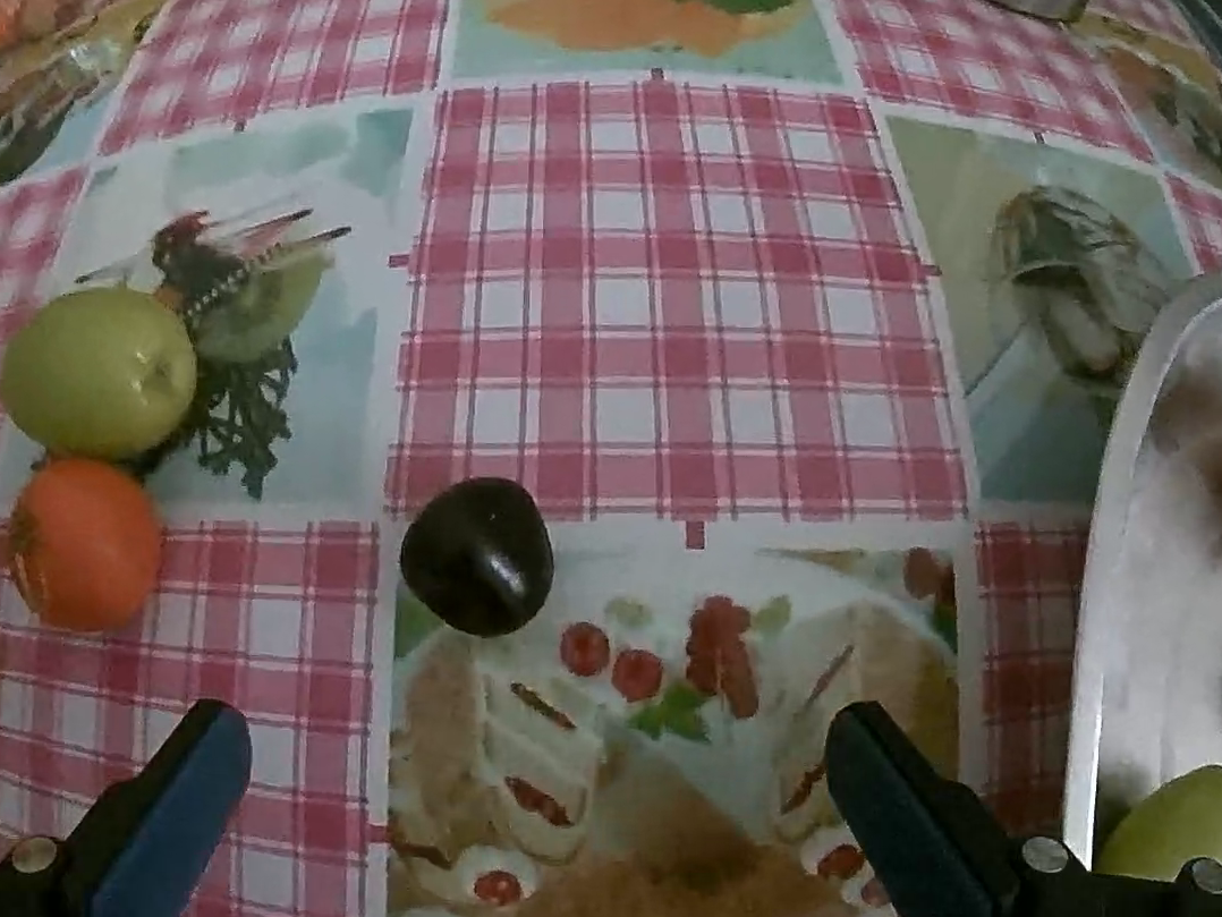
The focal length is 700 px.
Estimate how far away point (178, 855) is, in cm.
7.7
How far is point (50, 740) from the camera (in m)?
0.132
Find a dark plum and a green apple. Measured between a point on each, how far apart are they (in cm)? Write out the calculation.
Dark plum: at (477, 554), depth ~ 11.2 cm
Green apple: at (100, 370), depth ~ 12.1 cm
Offset in the image plane ~ 8.7 cm
Depth offset = 12.1 - 11.2 = 0.9 cm
Straight-line distance = sqrt(offset in the image plane**2 + depth offset**2) = sqrt(8.7**2 + 0.9**2) = 8.7 cm
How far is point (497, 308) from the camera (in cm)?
14.8
